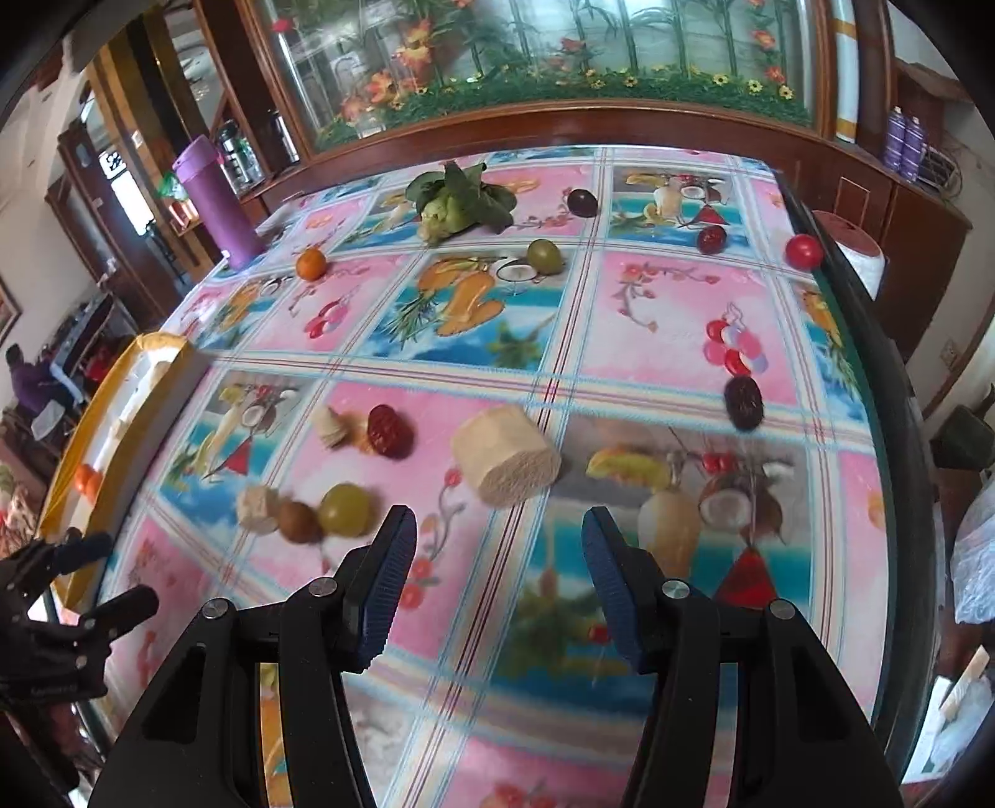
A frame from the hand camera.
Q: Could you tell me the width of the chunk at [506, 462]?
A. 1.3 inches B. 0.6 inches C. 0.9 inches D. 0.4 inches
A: A. 1.3 inches
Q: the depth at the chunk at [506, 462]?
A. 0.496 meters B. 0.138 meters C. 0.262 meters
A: B. 0.138 meters
